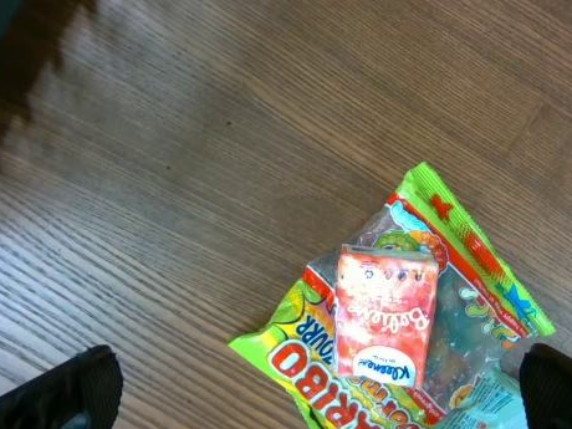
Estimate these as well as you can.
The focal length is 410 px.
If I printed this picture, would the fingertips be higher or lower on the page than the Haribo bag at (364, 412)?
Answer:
higher
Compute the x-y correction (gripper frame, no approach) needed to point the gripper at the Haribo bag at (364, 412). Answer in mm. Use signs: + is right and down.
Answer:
(26, 141)
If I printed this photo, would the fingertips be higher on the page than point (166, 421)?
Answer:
yes
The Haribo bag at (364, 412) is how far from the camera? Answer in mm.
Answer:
249
